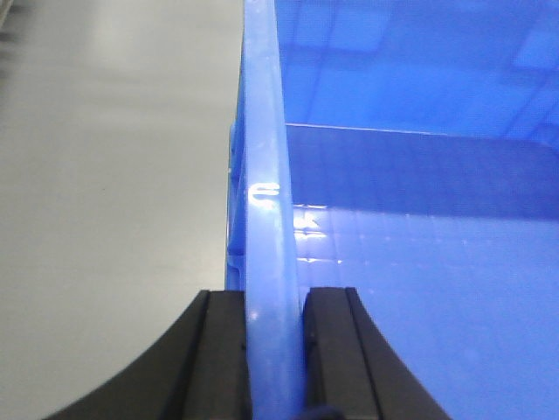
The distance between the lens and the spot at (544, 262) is 0.339 m.
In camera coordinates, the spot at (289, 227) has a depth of 0.116 m.
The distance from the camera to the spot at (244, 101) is 0.160 m.
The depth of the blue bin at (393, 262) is 0.310 m.
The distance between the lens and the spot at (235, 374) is 0.082 m.
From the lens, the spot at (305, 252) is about 0.312 m away.
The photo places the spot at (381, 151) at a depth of 0.365 m.
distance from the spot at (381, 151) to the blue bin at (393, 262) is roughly 0.101 m
